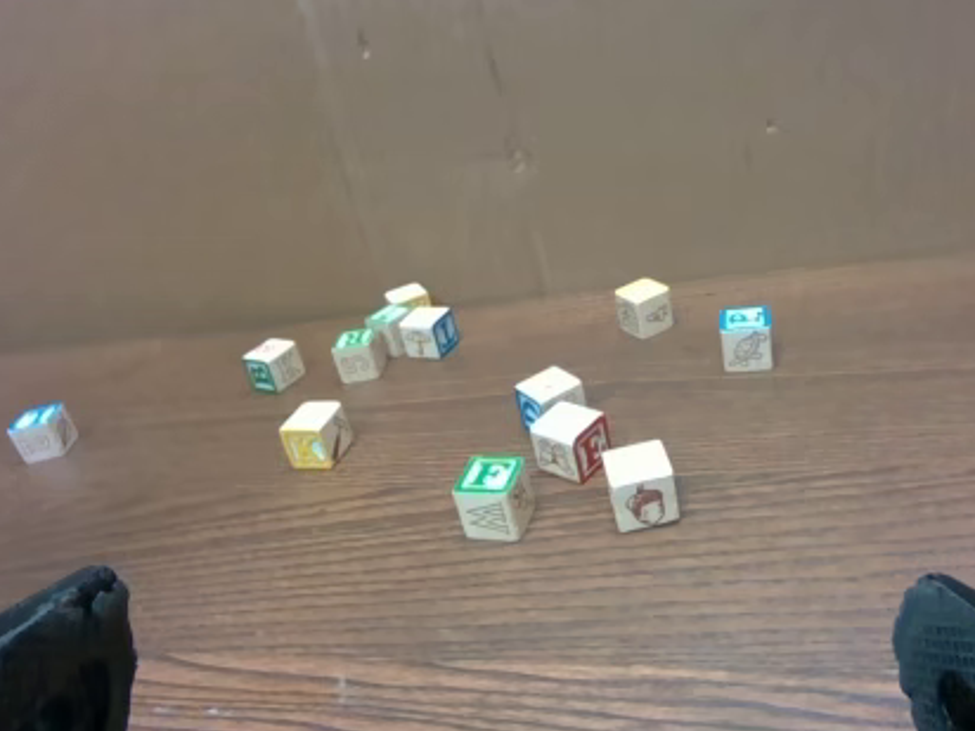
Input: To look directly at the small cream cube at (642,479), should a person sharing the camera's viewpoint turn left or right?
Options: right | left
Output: right
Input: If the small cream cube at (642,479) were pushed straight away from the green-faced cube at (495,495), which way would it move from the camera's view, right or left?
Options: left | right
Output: right
